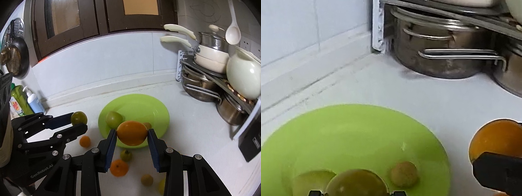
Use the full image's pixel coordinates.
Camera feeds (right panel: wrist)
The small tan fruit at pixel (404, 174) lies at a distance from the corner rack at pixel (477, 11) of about 30.1cm.
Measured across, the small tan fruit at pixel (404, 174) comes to 3.0cm.
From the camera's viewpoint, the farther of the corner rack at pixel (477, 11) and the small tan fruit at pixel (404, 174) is the corner rack.
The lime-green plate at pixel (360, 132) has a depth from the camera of 36.2cm.
